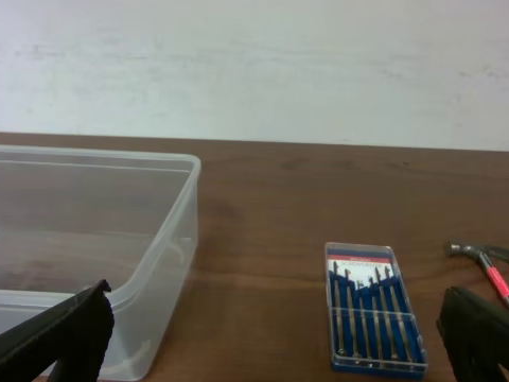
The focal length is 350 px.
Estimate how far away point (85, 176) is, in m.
0.344
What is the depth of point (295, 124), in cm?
60.5
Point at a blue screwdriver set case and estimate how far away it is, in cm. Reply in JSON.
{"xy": [375, 337], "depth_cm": 26.8}
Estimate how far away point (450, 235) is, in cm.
39.8
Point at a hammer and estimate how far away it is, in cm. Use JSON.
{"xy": [477, 253], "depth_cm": 35.9}
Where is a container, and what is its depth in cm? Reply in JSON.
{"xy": [62, 218], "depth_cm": 37.1}
